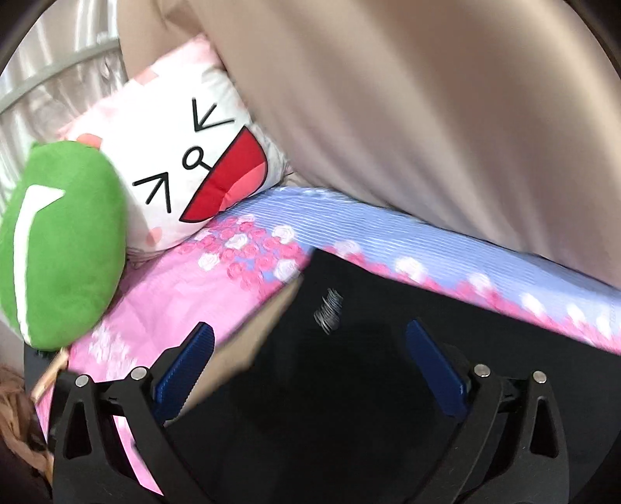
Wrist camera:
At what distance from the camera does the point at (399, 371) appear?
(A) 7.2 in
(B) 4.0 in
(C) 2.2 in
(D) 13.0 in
A
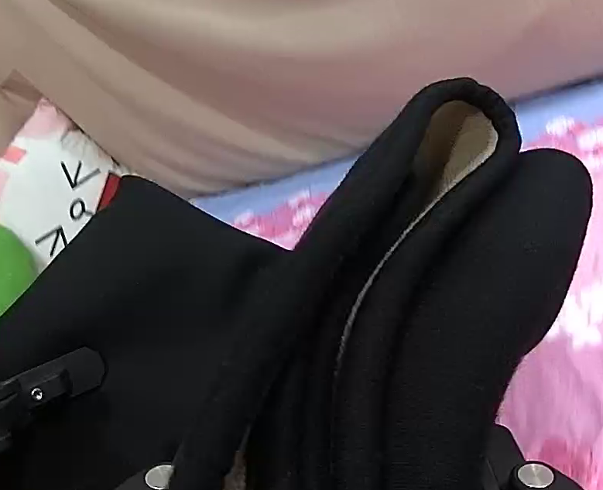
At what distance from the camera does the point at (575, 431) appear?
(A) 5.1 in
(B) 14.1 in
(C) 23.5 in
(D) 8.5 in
D
